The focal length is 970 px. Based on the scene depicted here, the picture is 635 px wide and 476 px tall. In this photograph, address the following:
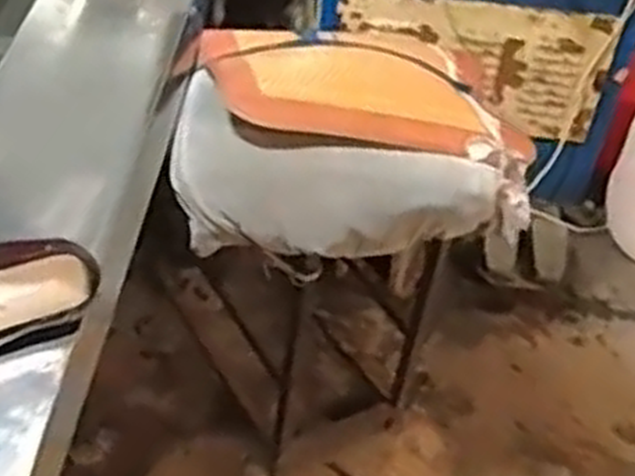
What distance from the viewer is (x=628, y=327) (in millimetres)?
2199

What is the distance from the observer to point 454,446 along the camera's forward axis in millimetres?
1936

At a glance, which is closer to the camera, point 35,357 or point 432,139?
point 35,357

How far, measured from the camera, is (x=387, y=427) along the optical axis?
1977mm

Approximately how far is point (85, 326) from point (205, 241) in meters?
0.365

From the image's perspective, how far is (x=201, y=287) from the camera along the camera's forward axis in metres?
2.507

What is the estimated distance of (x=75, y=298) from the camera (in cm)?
100.7

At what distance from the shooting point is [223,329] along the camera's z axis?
209.0cm

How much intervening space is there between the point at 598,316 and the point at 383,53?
3.243 ft

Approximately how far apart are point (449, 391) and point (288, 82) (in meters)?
0.864

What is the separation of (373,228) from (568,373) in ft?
3.095

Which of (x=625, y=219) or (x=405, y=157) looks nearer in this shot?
(x=405, y=157)

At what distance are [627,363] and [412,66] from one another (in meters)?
1.001

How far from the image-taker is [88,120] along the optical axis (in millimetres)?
2002

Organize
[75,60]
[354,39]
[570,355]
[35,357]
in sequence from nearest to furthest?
[35,357]
[354,39]
[75,60]
[570,355]

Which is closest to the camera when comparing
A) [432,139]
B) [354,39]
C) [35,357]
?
[35,357]

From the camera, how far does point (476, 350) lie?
2.188 m

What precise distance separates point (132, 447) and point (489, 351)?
2.637 ft

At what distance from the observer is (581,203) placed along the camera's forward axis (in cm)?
240.5

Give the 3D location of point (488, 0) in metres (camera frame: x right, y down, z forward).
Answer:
(0.371, -0.516, 2.133)

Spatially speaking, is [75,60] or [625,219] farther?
[625,219]

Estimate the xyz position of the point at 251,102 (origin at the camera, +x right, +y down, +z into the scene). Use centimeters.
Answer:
(-9.5, -19.4, 139.3)

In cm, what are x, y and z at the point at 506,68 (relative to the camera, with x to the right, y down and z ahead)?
(42.7, -38.3, 221.5)
